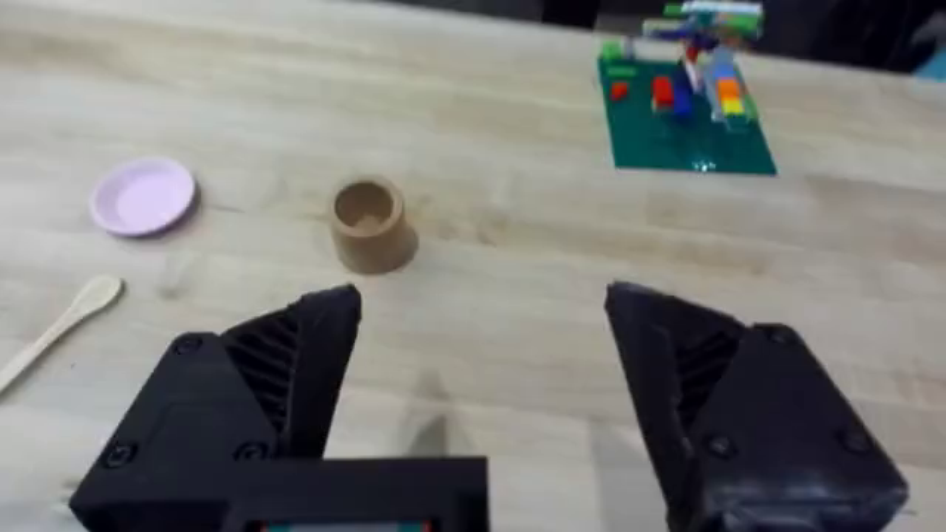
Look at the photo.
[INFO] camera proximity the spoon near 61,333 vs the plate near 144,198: The spoon.
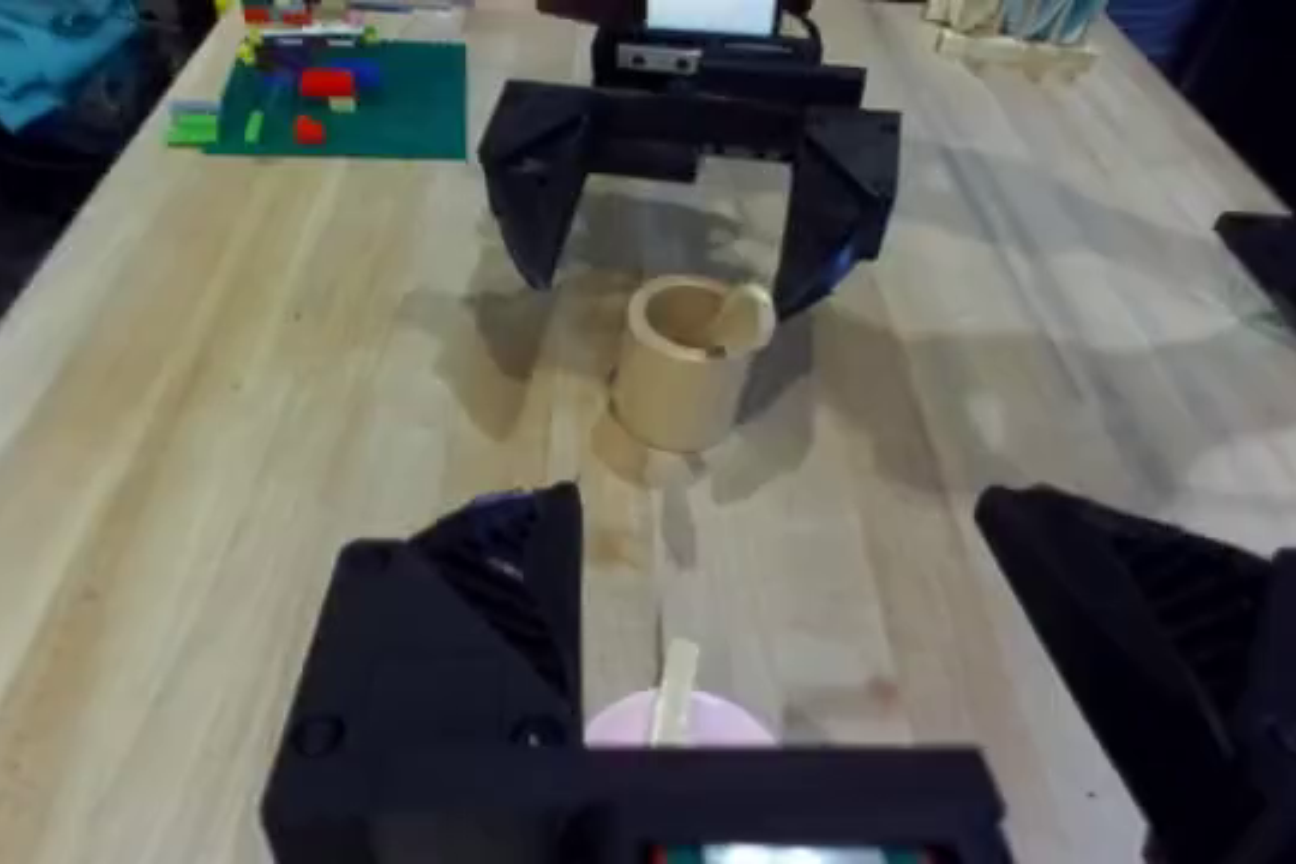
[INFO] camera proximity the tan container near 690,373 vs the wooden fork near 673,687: The wooden fork.
